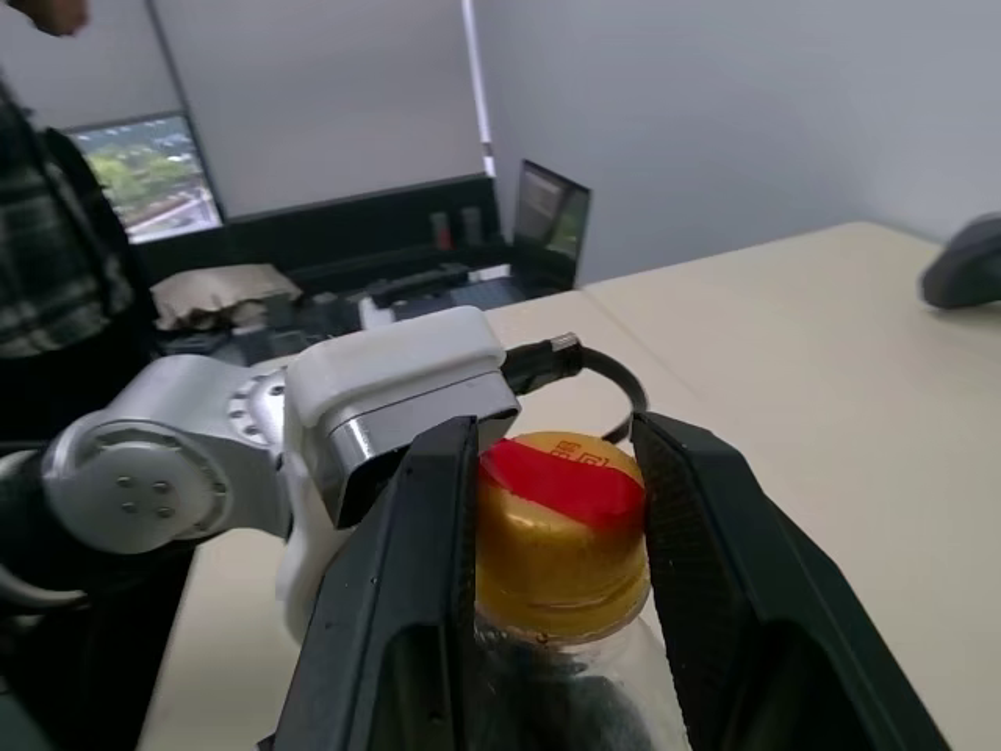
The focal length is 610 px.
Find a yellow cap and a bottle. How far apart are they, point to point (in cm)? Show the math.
Yellow cap: at (560, 578), depth ≈ 8.6 cm
Bottle: at (571, 668), depth ≈ 10.3 cm
Gap in the image plane ≈ 2.2 cm
Depth gap = 10.3 - 8.6 = 1.7 cm
Straight-line distance = √(gap in the image plane² + depth gap²) = √(2.2² + 1.7²) = 2.8 cm
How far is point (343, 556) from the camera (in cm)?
6.6
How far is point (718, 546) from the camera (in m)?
0.064
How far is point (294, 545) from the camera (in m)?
0.152
